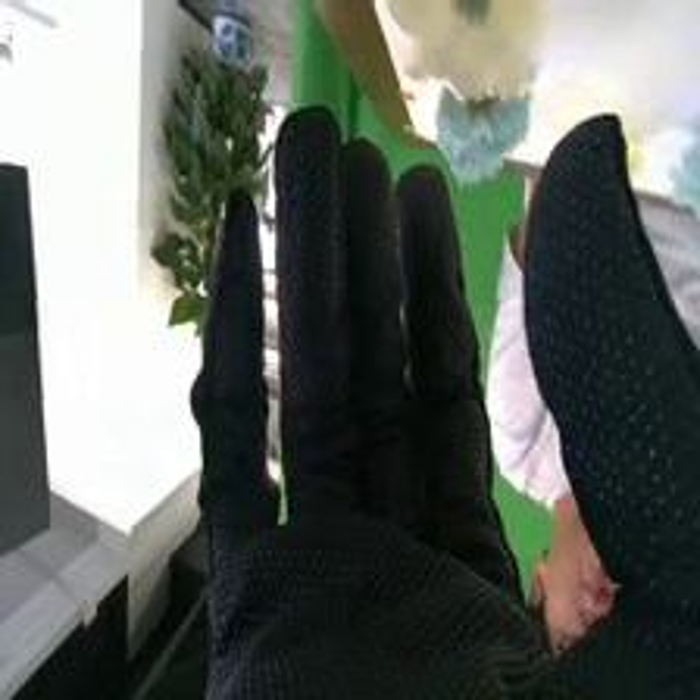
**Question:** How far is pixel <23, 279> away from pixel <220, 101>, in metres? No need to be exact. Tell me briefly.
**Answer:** Somewhere around 1.83 meters.

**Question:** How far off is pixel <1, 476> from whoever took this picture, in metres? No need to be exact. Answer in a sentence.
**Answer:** I'd estimate 0.55 meters.

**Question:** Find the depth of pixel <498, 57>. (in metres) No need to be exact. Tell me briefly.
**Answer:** Roughly 0.15 meters.

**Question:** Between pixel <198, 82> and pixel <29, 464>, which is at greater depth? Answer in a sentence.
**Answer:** Pixel <198, 82> is further.

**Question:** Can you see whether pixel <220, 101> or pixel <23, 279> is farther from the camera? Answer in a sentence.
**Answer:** I think pixel <220, 101>.

